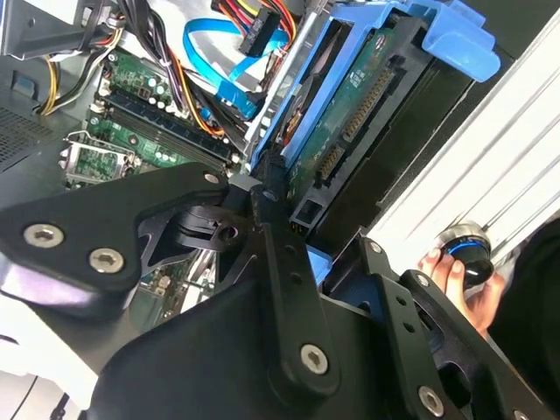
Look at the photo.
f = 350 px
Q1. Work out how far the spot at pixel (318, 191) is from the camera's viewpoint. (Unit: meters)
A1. 0.119 meters.

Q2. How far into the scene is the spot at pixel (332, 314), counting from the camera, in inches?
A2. 3.3 inches.

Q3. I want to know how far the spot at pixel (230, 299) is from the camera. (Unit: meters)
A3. 0.075 meters.

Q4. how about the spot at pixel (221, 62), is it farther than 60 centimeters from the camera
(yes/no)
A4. No.

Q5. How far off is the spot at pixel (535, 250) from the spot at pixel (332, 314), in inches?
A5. 28.5 inches.

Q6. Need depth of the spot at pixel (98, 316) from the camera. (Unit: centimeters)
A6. 6.3 centimeters.

